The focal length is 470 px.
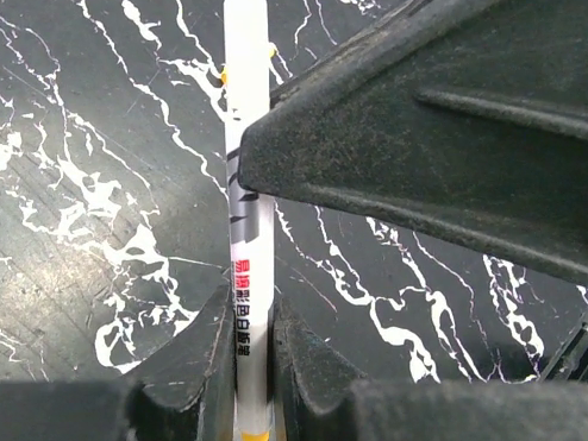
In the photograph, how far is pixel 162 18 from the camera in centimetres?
29.0

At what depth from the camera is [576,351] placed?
15.38 inches

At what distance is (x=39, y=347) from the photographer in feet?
0.677

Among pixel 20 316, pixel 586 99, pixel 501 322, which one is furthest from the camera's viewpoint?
pixel 501 322

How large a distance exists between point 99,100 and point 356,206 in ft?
0.706

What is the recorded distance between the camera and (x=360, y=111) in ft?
0.269

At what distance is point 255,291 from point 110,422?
7.4cm

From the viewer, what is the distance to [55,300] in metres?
0.215

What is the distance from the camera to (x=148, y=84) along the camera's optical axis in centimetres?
27.2

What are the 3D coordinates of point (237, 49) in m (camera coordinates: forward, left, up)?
(0.088, 0.011, 0.032)

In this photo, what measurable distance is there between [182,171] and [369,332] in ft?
0.504

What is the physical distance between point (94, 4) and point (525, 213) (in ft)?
0.898

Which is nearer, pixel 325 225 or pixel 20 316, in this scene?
pixel 20 316

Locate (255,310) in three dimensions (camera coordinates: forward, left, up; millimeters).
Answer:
(112, 9, -22)

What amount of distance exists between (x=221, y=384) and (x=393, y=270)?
0.814 ft

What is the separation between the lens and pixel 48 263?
0.716 feet

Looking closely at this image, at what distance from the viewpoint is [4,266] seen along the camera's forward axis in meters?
0.208

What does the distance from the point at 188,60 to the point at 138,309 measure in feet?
0.516

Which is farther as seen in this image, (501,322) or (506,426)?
(501,322)

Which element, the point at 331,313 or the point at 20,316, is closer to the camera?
the point at 20,316

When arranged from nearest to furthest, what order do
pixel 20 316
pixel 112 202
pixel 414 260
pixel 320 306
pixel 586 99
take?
pixel 586 99
pixel 20 316
pixel 112 202
pixel 320 306
pixel 414 260

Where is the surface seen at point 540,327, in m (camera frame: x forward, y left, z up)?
(0.382, -0.197, -0.086)

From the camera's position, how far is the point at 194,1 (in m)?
0.306
